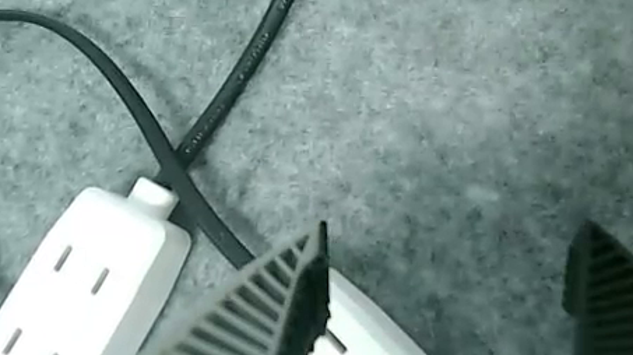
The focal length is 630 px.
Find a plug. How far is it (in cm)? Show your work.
Pixel: (77, 316)
Edges: (32, 256), (149, 328)
Span in the image = sqrt((149 - 32)**2 + (328 - 256)**2) = 137 px
True span ~ 3.3 cm
Distance from the camera = focal length * true span / span in the image = 630 * 3.3 / 137 = 15.2 cm
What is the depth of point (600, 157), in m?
0.154
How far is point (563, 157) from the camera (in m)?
0.156
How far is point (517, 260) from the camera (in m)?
0.153
